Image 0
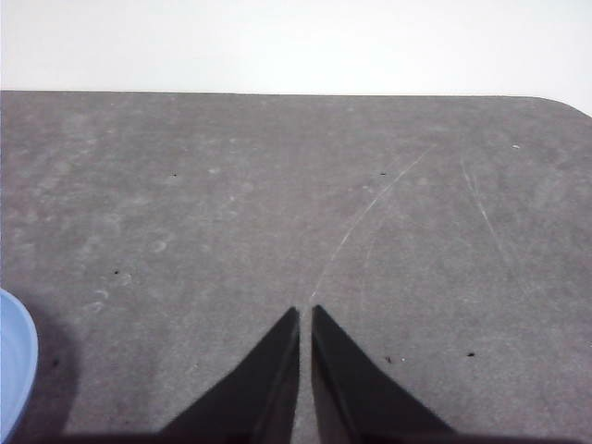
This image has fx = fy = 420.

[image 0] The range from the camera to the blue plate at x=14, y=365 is 23.2 cm.
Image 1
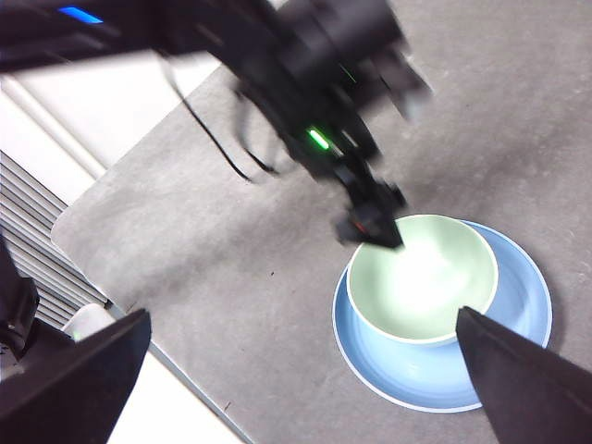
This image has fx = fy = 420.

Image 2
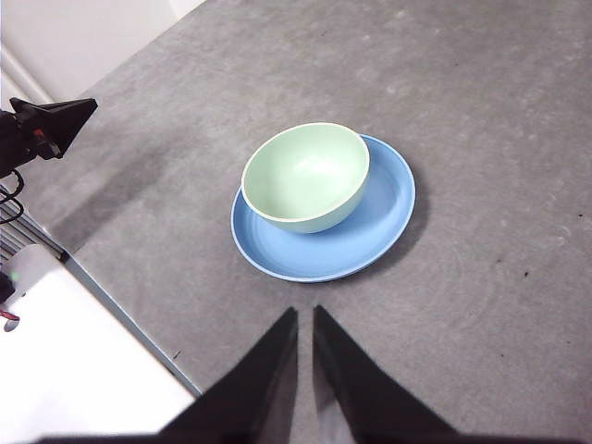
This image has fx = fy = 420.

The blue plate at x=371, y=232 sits 42.4 cm from the camera.
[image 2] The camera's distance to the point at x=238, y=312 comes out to 41.5 cm.
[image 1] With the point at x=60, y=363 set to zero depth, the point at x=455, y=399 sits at 26.9 cm.
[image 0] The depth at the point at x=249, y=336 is 26.8 cm.
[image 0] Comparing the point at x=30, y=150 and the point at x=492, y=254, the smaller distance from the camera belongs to the point at x=492, y=254.
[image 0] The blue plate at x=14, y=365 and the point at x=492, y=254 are 34.5 cm apart.
